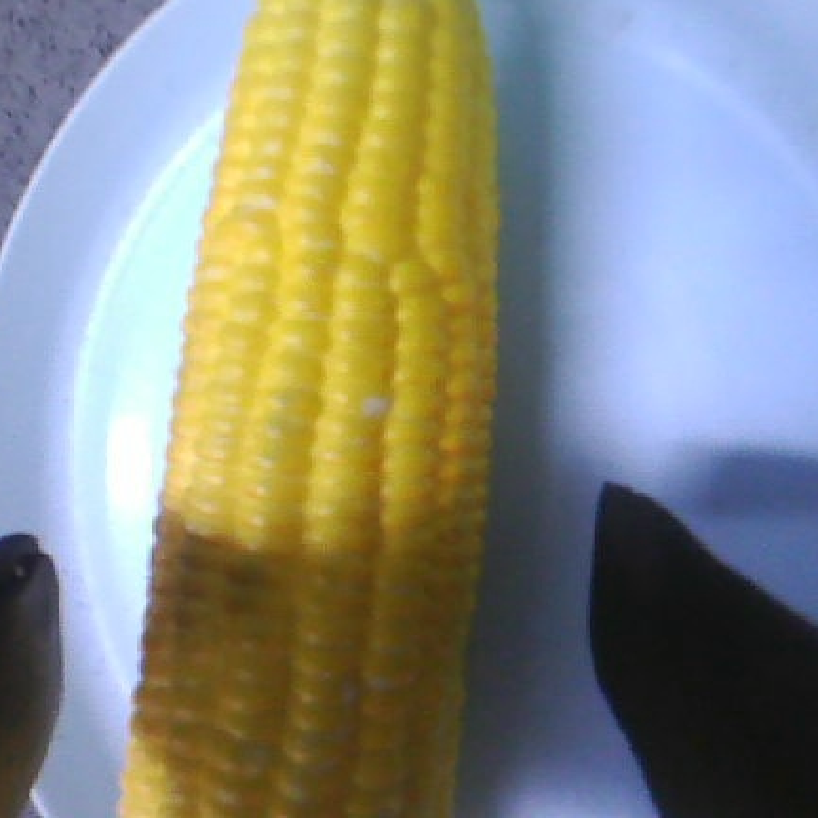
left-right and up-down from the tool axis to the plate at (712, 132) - right by 5.3 centimetres, up by 5.2 centimetres
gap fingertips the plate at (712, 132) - 8.2 centimetres
